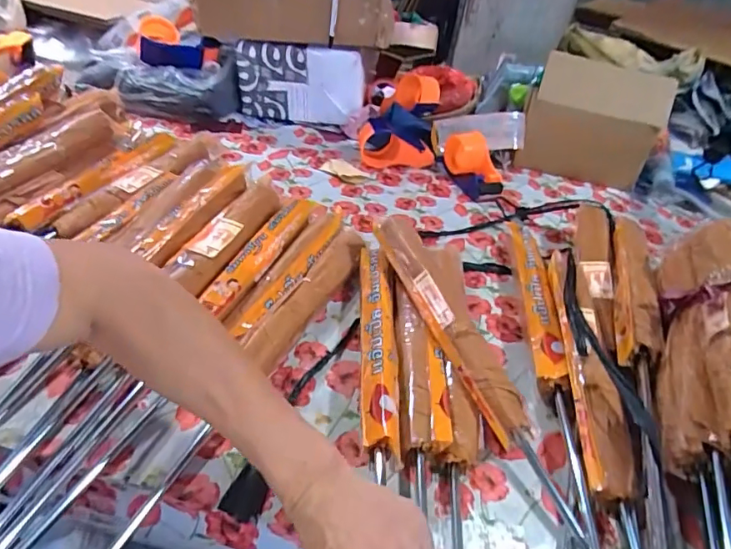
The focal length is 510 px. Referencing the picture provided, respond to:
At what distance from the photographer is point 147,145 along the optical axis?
0.84 meters

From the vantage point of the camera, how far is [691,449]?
1.472 feet

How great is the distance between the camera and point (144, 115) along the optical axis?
1.01m

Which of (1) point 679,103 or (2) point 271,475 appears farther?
(1) point 679,103

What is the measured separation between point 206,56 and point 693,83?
3.780 feet

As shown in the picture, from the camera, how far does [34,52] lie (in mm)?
1146

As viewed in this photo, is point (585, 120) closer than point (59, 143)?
No

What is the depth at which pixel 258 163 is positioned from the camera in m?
0.93

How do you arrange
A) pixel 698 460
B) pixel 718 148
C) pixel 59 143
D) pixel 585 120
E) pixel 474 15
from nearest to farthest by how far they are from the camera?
1. pixel 698 460
2. pixel 59 143
3. pixel 585 120
4. pixel 718 148
5. pixel 474 15

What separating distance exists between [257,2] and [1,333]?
850mm

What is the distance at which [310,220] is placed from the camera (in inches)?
29.76

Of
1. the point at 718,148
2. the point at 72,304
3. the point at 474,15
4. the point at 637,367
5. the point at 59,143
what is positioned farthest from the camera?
the point at 474,15

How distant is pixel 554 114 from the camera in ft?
3.39

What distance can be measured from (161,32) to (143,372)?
2.917 feet

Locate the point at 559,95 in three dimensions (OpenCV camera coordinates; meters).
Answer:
(0.384, -0.353, 1.000)

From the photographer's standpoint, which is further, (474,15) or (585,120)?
(474,15)

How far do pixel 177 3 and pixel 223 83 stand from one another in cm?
29.4

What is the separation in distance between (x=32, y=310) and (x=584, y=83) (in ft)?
3.30

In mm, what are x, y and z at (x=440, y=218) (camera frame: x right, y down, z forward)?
(130, -97, 878)

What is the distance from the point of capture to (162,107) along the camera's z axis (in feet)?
3.33

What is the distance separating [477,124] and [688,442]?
74.6 centimetres

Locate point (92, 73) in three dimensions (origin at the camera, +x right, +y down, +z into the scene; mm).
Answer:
(-552, -406, 1042)

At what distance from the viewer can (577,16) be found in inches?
65.30
